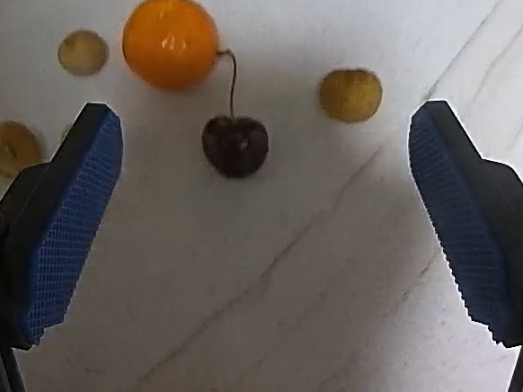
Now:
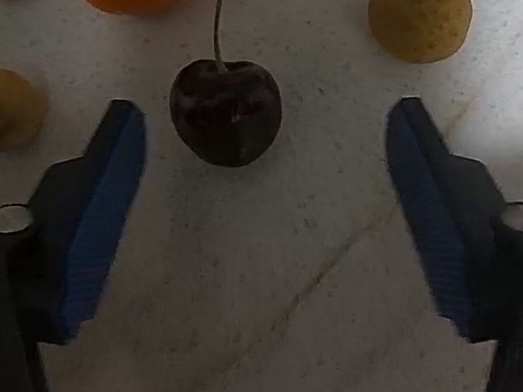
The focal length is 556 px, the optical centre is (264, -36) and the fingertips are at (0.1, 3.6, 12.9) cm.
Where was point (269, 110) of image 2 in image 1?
[262, 144]
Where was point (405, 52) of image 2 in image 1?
[340, 116]
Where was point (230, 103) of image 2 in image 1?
[239, 139]
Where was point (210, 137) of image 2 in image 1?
[224, 159]
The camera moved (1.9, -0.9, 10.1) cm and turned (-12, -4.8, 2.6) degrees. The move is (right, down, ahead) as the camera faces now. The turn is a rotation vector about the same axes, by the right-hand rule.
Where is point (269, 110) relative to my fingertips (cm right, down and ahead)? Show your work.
Match in image 1: (262, 144)
Lens distortion: too large to triangulate
Estimated depth ≈ 13.1 cm
Right of the camera = (x - centre x) · depth / focal length = (269 - 264) · 13.1 / 556 = 0.1 cm
Down from the camera = (y - centre y) · depth / focal length = (110 - (-36)) · 13.1 / 556 = 3.4 cm
From the fingertips = (right, down, depth) - fingertips = (0.1, 3.4, 13.1) - (0.1, 3.6, 12.9) = (0.0, -0.2, 0.2) cm
Between the fingers? yes
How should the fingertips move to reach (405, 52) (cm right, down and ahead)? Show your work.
Match in image 1: (340, 116)
Lens distortion: too large to triangulate
Estimated depth ≈ 14.6 cm
Right of the camera = (x - centre x) · depth / focal length = (405 - 264) · 14.6 / 556 = 3.7 cm
Down from the camera = (y - centre y) · depth / focal length = (52 - (-36)) · 14.6 / 556 = 2.3 cm
From the fingertips = (right, down, depth) - fingertips = (3.7, 2.3, 14.6) - (0.1, 3.6, 12.9) = (3.6, -1.3, 1.7) cm
Between the fingers? no
